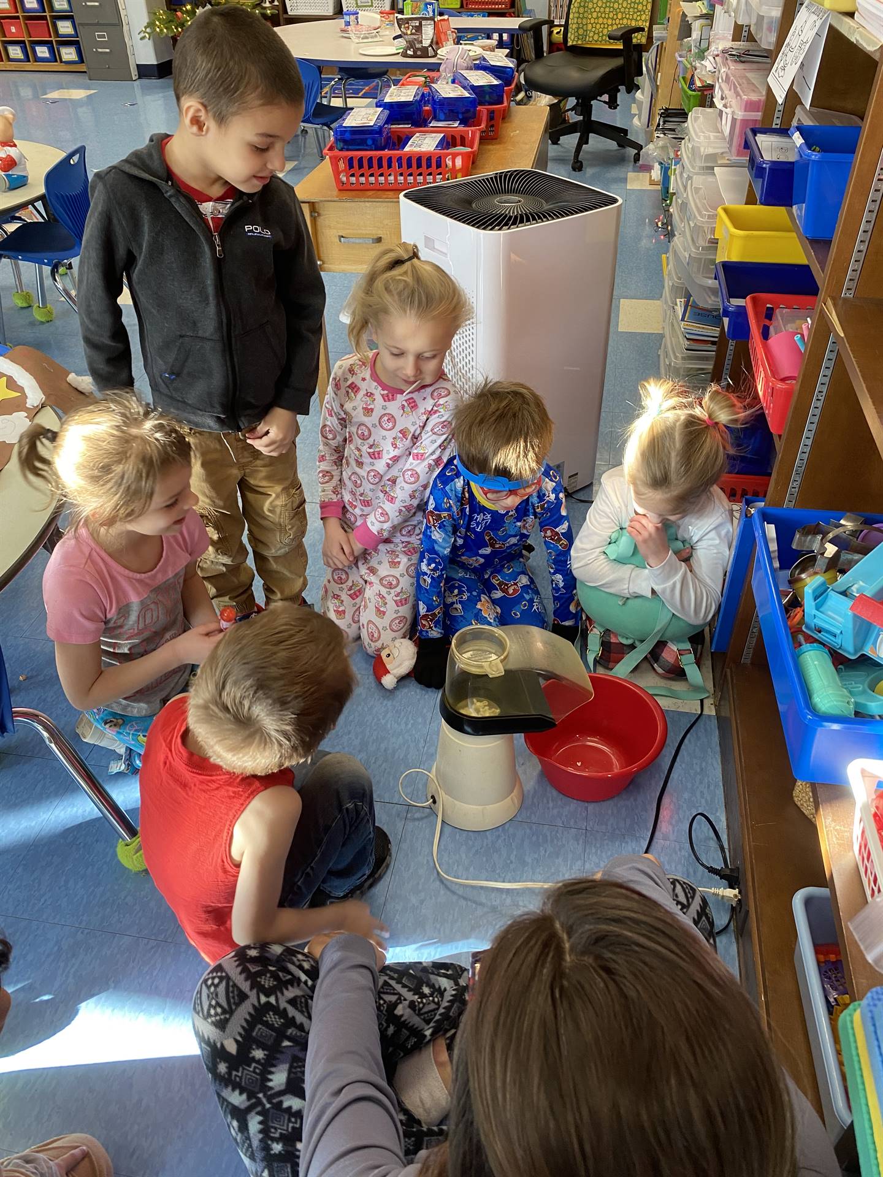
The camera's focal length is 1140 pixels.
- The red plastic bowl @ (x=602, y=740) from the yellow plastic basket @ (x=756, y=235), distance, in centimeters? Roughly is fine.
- 107 centimeters.
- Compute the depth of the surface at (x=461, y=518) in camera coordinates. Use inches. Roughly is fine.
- 84 inches.
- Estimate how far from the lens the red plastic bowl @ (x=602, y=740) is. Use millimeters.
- 2084 millimeters.
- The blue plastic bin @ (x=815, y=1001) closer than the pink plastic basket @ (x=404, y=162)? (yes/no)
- Yes.
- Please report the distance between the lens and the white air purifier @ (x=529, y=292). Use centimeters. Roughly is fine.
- 230 centimeters.
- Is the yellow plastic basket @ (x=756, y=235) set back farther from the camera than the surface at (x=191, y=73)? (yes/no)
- Yes.
